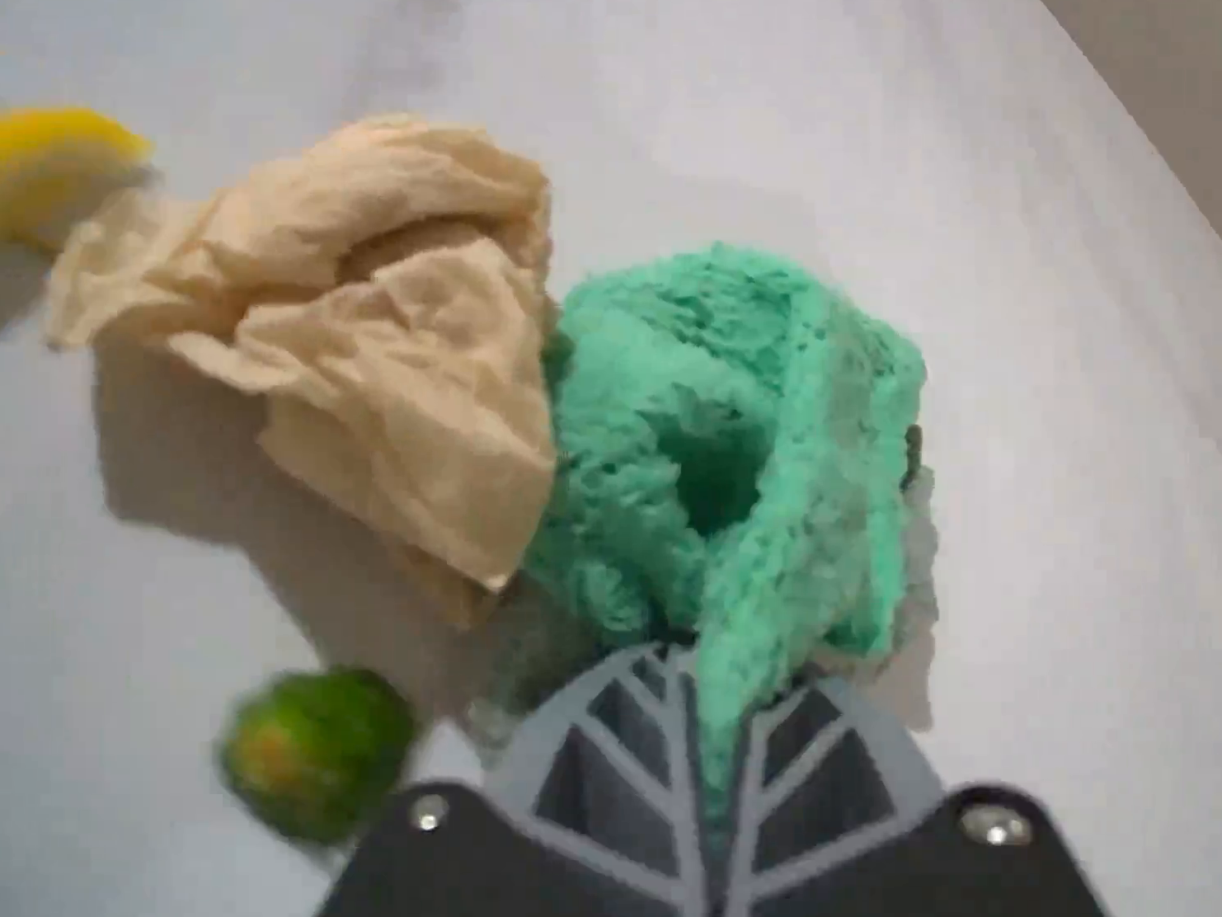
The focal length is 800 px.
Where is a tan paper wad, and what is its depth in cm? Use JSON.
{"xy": [345, 328], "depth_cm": 8.6}
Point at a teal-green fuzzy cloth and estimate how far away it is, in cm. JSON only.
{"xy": [709, 440], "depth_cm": 10.7}
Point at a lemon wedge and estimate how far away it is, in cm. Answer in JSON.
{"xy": [3, 171], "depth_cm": 8.5}
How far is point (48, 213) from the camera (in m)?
0.093
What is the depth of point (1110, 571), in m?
0.236
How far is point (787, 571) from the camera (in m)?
0.100
